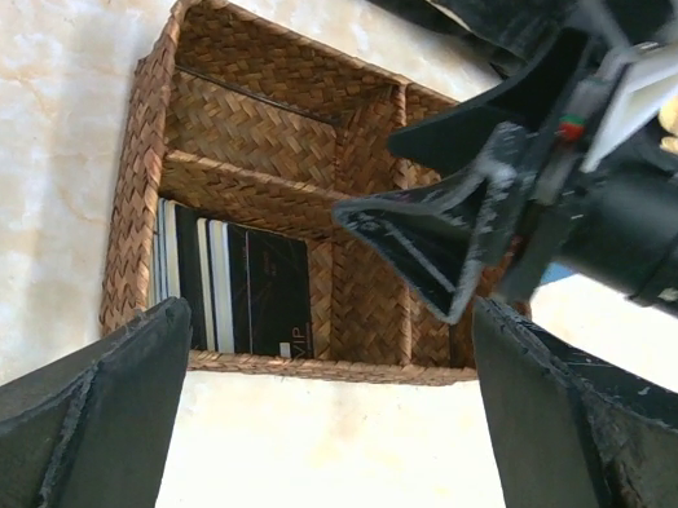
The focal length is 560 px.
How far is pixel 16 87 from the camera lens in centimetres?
30.0

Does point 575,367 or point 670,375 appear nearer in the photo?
point 575,367

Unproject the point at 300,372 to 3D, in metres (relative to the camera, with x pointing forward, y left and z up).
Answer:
(0.306, 0.021, -0.065)

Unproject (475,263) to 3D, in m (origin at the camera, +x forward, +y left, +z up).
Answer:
(0.212, -0.051, -0.003)

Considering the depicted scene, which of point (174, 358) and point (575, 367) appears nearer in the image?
point (575, 367)

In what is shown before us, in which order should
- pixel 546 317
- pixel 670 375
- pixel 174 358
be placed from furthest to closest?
1. pixel 670 375
2. pixel 546 317
3. pixel 174 358

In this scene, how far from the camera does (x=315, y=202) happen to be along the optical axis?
32.7 centimetres

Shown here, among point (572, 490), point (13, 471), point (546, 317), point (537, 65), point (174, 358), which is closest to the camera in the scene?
point (13, 471)

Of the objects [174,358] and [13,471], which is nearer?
[13,471]

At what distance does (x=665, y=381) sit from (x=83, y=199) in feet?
2.002

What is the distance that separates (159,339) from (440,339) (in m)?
0.337

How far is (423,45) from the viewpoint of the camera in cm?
51.1

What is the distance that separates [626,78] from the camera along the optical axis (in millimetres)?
165

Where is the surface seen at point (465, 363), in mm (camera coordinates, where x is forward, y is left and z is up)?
(430, -96, -84)

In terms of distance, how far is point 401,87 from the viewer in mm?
363

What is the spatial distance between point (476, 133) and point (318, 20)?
0.235 meters

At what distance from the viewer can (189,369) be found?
29.8cm

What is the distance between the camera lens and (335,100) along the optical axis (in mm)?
395

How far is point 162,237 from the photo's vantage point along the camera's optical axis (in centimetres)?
29.4

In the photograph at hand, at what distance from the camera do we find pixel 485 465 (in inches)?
17.13

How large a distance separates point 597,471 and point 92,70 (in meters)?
0.338

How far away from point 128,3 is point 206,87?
0.231ft

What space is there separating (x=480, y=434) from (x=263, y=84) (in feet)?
1.017
